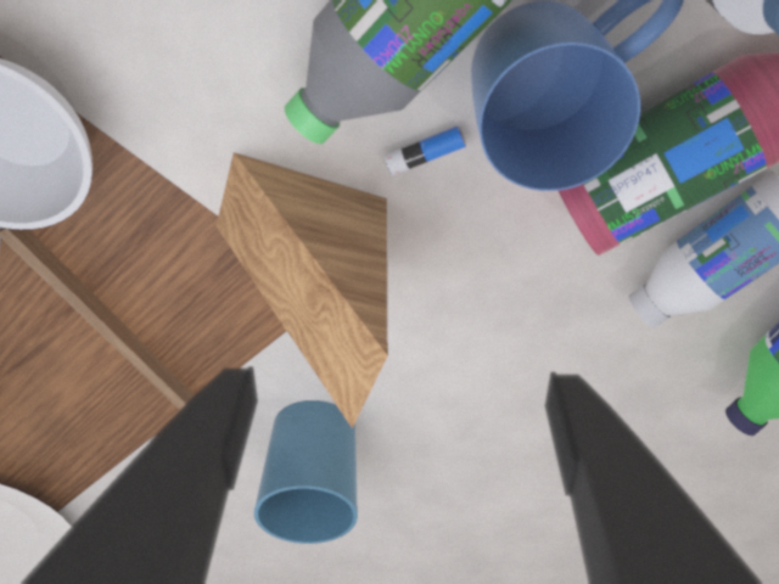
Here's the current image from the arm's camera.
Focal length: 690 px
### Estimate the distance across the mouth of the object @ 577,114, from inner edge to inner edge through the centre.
around 8.0 centimetres

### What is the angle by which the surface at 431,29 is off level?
around 10 deg

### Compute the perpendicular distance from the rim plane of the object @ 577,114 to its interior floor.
around 6.7 centimetres

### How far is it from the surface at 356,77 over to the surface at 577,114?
around 15.1 centimetres

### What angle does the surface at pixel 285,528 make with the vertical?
around 3 deg

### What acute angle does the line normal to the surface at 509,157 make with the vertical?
around 89 deg

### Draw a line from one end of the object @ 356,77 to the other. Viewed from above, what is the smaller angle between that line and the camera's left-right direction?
around 47 deg

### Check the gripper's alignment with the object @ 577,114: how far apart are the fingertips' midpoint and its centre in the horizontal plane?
around 9.7 centimetres

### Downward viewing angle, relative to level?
around 50 deg

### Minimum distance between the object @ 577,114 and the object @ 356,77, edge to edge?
around 1.2 centimetres

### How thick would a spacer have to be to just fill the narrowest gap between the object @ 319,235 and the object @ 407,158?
around 2.3 centimetres

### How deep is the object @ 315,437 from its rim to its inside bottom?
around 8.4 centimetres

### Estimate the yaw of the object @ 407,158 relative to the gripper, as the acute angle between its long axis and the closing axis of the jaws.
around 24 deg

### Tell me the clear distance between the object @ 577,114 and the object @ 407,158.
around 1.7 centimetres

